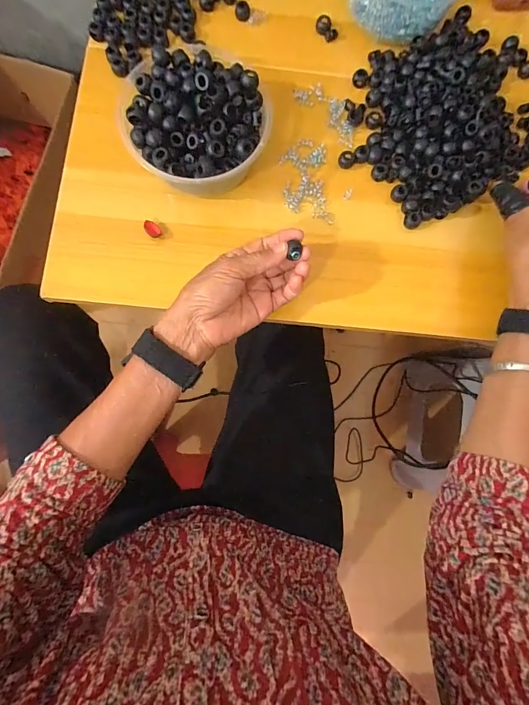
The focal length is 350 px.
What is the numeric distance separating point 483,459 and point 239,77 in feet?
1.38

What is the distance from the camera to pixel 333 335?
2.864 ft

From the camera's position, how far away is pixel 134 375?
0.30 m

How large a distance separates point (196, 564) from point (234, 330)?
0.21 meters

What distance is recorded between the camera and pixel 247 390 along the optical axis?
0.49 metres

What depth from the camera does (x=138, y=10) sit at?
399 millimetres

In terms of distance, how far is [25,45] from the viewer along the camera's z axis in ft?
2.44

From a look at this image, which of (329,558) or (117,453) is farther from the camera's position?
(329,558)

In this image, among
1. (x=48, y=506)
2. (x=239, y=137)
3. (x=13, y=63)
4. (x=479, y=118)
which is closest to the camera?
(x=48, y=506)

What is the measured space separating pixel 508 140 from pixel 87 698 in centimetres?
59.6

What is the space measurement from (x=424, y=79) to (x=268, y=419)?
1.438 feet

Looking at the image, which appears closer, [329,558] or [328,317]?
[328,317]

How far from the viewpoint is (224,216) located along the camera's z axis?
381mm

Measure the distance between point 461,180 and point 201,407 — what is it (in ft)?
2.24

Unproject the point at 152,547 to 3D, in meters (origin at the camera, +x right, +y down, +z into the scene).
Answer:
(-0.105, 0.183, 0.325)

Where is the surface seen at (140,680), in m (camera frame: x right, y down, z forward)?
(-0.071, 0.188, 0.198)

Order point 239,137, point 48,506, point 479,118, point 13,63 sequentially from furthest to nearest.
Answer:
point 13,63 → point 479,118 → point 239,137 → point 48,506

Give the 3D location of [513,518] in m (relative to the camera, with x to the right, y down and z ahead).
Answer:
(0.203, 0.135, 0.282)

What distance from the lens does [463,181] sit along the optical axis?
37.0cm

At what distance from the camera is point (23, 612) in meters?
0.24

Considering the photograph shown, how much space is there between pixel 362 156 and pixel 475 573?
406 mm

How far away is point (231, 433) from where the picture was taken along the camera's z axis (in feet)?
1.59

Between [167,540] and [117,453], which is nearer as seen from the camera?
[117,453]
